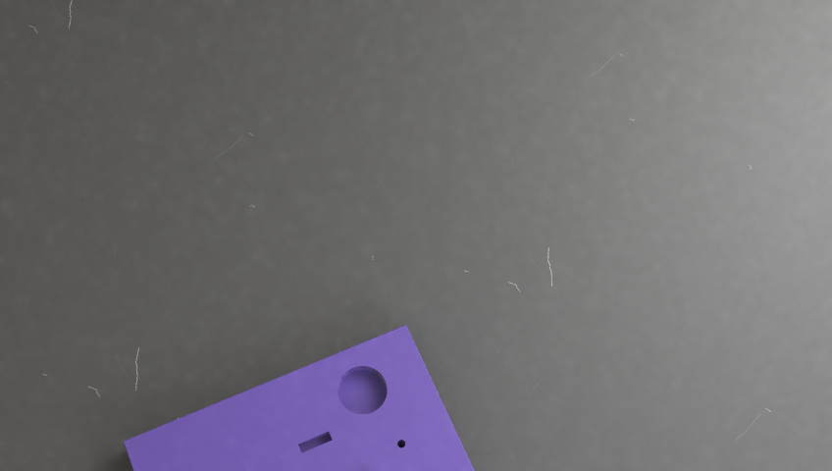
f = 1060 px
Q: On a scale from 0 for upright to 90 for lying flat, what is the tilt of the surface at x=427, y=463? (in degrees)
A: 90 degrees.
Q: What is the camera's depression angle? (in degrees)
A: 66 degrees.
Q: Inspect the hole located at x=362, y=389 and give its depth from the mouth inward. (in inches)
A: 0.4 inches.
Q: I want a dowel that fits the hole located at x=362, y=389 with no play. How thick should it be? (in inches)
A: 1.3 inches.
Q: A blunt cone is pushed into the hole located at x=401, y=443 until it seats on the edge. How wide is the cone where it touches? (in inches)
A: 0.2 inches.
